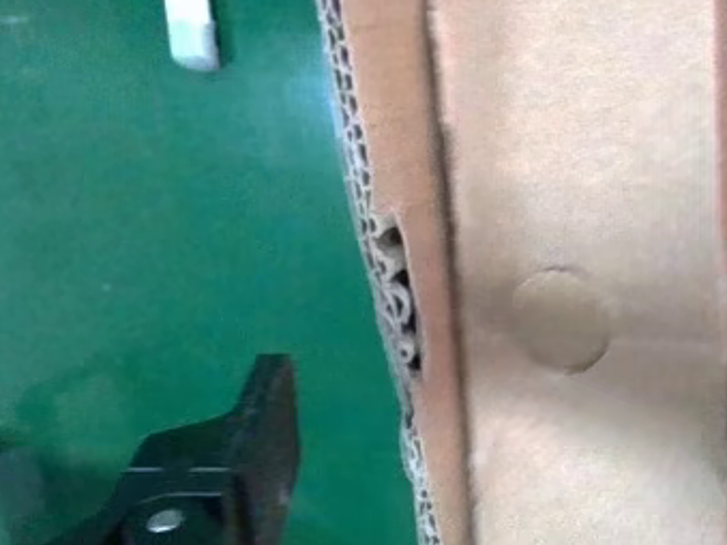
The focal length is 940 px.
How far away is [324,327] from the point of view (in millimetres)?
1225

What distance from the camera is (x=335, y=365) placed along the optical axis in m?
1.242

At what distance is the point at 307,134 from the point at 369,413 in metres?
0.374

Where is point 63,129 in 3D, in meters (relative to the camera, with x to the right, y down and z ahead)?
(-0.409, -0.193, 1.346)

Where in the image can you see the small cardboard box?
[605, 303]

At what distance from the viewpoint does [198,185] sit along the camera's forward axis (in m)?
1.250

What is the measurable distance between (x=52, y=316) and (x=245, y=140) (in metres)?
0.534

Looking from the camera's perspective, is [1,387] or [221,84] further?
[1,387]

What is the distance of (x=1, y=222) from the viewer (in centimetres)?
149.2

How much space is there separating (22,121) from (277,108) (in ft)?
1.471

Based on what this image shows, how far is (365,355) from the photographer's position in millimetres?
1208

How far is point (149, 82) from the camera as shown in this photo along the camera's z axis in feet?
4.027

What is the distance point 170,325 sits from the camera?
54.39 inches

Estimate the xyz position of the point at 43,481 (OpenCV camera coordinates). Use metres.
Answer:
(-0.577, 0.382, 1.720)

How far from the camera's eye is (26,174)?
55.83 inches

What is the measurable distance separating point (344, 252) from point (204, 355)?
0.323m
